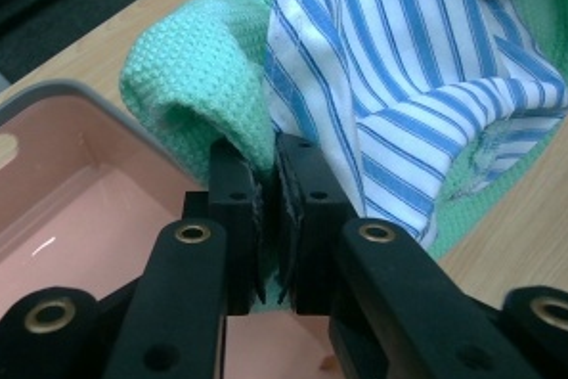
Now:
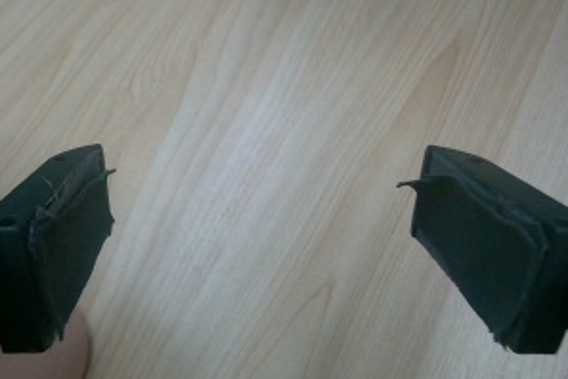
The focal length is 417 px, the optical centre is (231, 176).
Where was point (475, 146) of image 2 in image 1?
out of view
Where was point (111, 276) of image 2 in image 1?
hidden
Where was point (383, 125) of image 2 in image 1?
out of view
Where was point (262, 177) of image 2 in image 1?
[472, 267]
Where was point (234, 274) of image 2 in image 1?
hidden
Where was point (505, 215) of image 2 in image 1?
on the gripper
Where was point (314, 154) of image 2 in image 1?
[515, 259]
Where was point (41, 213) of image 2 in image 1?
on the gripper
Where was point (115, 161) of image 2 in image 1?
hidden
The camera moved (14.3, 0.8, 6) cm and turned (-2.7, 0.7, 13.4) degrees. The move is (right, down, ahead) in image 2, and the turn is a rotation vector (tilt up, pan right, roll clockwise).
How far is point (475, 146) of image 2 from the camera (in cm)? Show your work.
Match in image 1: out of view, so can't triangulate
Depth ≈ 18.8 cm
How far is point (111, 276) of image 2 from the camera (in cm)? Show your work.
Match in image 1: hidden, so can't triangulate
Depth ≈ 20.2 cm
